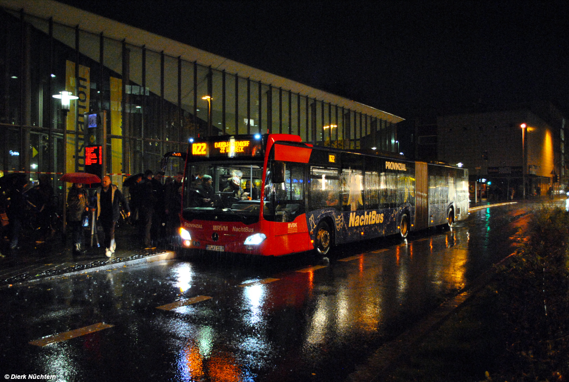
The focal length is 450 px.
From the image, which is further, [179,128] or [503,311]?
[179,128]

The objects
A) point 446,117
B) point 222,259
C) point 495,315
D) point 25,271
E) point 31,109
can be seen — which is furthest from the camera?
point 446,117

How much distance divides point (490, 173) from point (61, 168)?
70497 millimetres

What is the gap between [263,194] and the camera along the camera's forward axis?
9805 mm

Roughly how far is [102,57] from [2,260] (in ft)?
42.1

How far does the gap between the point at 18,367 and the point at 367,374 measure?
3.39 metres

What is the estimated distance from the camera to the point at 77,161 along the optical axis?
62.2ft

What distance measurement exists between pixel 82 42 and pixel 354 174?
14.2 m

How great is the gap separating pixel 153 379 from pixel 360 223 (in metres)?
9.84

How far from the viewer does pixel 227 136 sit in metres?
10.4

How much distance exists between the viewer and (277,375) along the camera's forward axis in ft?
14.2

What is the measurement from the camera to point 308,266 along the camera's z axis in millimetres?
10734

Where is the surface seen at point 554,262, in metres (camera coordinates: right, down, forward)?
(2.84, 0.75, 4.77)

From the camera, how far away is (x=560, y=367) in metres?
3.08

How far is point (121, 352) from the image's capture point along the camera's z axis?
487 centimetres

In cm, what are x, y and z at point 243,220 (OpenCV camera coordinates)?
(-90, 64, 986)

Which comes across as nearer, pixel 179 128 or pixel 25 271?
pixel 25 271

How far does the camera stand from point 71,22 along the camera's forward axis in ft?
63.1

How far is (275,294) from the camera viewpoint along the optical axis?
25.3 feet

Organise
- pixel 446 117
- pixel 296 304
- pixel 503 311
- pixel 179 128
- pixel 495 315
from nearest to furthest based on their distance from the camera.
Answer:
pixel 503 311 < pixel 495 315 < pixel 296 304 < pixel 179 128 < pixel 446 117

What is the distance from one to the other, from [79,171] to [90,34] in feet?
20.5

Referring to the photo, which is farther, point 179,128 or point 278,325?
point 179,128

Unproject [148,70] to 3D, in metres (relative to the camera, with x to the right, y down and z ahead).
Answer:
(-6.83, -6.08, 22.77)
